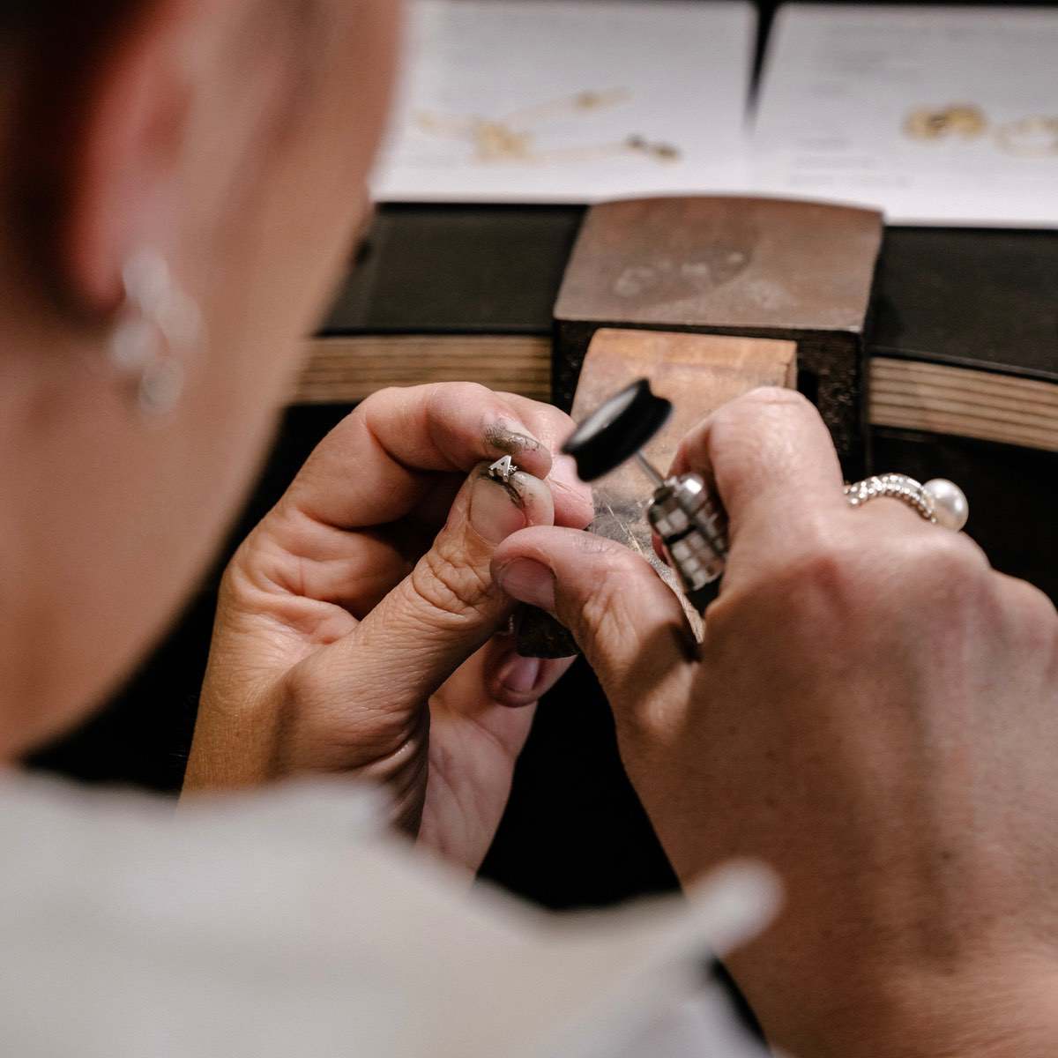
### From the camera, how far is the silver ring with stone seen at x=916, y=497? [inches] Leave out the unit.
15.8

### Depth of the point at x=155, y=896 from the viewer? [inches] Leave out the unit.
10.6

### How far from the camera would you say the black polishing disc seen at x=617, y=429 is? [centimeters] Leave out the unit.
38.2

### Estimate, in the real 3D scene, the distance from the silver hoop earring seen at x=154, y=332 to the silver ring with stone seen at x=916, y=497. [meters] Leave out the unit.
0.185

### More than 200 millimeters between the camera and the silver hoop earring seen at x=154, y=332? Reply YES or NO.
YES

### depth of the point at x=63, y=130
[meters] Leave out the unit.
0.261

